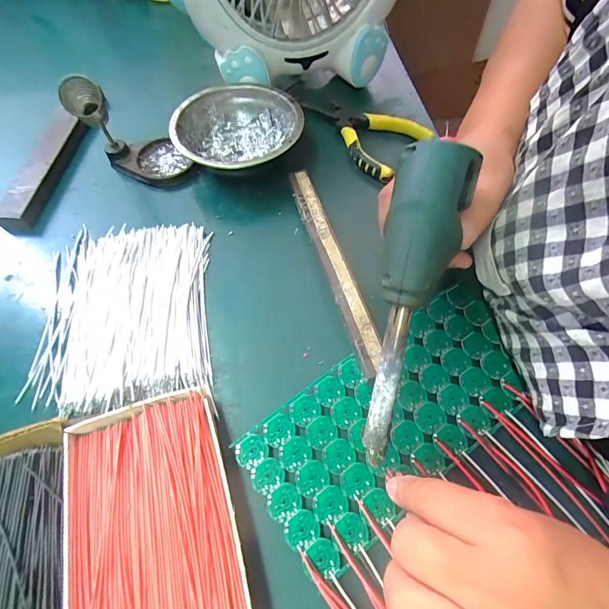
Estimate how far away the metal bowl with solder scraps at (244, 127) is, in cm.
35.1
